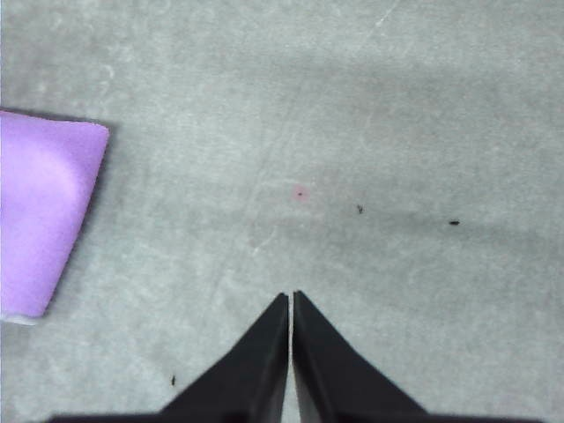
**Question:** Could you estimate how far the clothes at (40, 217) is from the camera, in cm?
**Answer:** about 25.1 cm

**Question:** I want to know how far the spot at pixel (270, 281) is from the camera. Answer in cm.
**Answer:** about 23.6 cm

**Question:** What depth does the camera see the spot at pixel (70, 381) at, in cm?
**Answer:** about 24.3 cm

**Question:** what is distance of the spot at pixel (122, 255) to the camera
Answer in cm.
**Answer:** about 25.2 cm

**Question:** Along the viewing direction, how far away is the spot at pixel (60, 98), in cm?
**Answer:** about 27.9 cm

